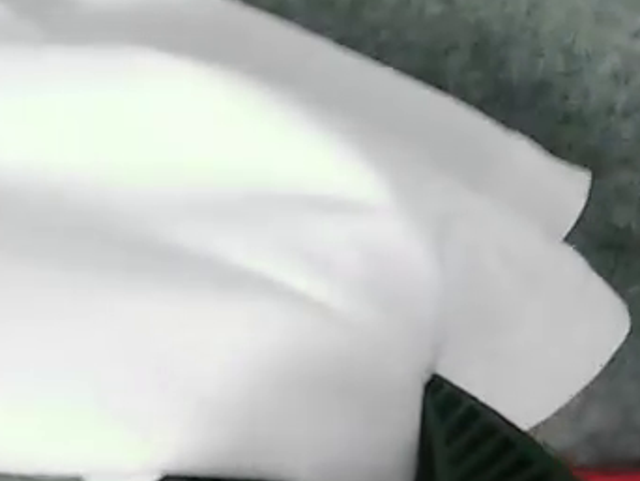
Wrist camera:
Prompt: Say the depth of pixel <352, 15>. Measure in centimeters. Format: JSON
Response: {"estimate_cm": 16.5}

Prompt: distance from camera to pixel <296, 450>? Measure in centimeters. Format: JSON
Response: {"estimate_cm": 11.2}

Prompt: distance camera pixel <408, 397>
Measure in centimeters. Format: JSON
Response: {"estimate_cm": 12.2}

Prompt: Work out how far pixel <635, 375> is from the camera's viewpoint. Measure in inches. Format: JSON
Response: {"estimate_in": 7.2}

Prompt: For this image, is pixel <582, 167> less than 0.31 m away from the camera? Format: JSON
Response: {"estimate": true}

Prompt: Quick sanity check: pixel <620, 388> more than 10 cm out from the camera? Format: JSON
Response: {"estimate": true}

